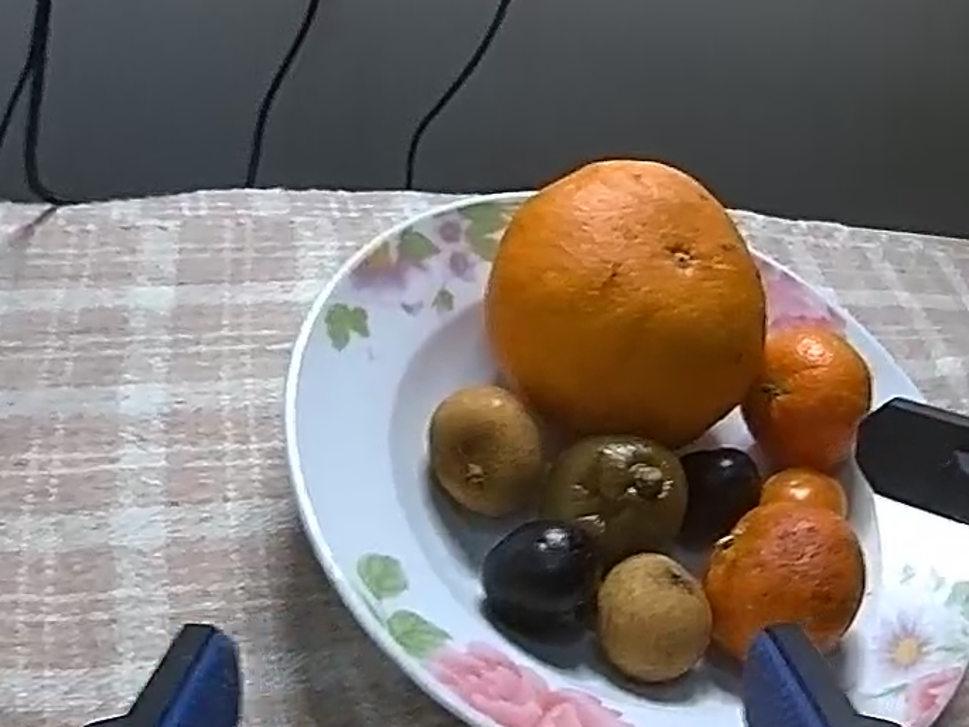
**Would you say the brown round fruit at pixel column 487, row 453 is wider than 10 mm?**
yep

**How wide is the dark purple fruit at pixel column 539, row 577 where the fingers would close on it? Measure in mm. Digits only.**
23

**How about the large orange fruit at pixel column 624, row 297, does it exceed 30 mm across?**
yep

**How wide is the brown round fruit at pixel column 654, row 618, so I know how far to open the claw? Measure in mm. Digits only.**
24

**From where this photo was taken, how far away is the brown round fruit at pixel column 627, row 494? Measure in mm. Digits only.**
185

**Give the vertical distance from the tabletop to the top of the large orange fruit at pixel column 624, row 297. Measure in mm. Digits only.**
66

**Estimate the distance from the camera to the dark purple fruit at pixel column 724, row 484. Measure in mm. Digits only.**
202

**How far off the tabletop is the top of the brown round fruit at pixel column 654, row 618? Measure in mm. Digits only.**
27

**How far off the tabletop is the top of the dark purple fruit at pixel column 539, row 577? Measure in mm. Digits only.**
28

